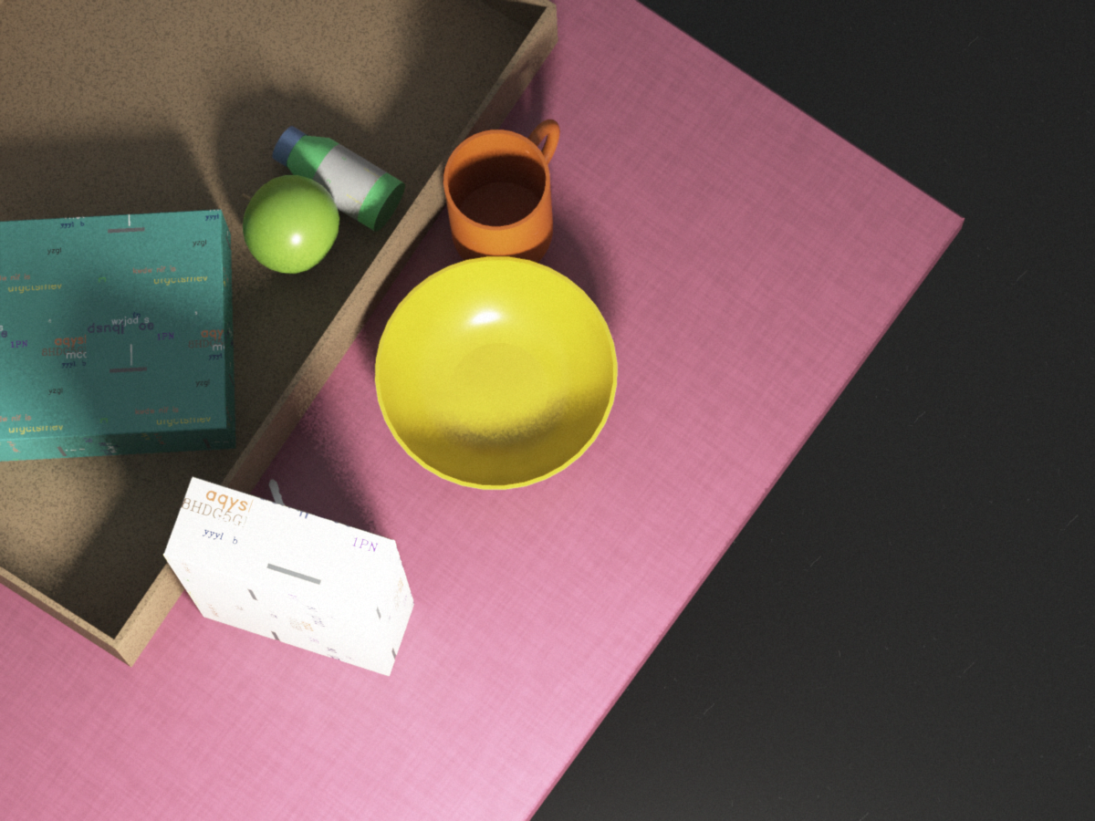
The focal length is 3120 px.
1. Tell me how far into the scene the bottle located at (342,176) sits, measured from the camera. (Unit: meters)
2.41 m
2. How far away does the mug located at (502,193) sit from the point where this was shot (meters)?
2.45 m
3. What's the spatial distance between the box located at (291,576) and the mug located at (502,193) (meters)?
0.44 m
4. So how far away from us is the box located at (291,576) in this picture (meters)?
2.15 m
